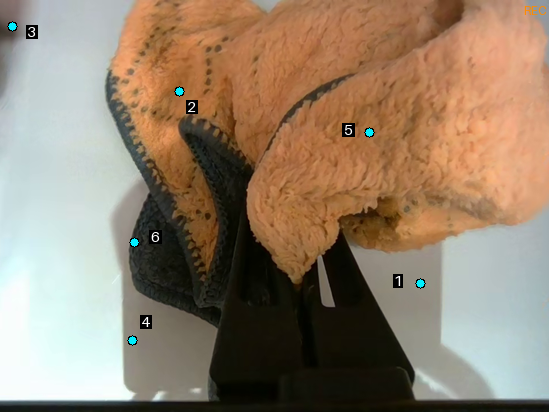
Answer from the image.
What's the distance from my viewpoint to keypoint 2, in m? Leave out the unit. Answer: 0.109
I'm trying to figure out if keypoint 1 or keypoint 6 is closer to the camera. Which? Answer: keypoint 6
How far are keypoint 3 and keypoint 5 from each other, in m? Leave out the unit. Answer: 0.124
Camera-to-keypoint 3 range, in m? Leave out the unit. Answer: 0.120
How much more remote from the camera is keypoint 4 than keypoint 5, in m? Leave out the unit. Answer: 0.046
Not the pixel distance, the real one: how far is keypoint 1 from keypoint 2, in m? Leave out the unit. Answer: 0.110
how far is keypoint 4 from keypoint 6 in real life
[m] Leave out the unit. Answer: 0.036
